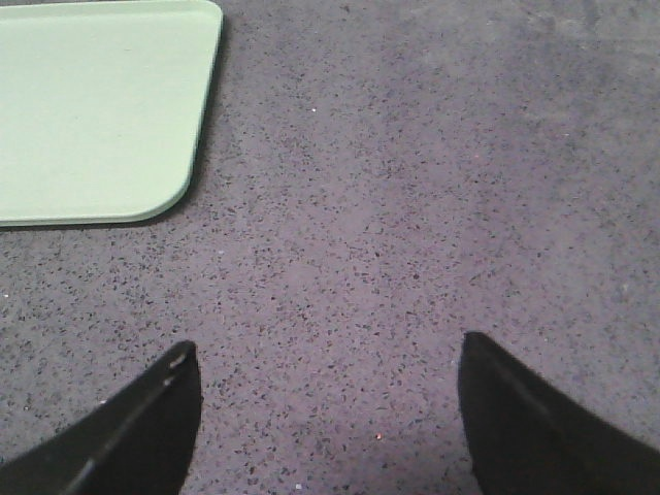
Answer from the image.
How far forward must the end effector still travel before its fingertips come level with the green tray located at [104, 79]?
337 mm
on the wrist cam picture how far up or down is the green tray from where the fingers aim
43 mm up
How far should you strafe to line up with the green tray?
187 mm to the left
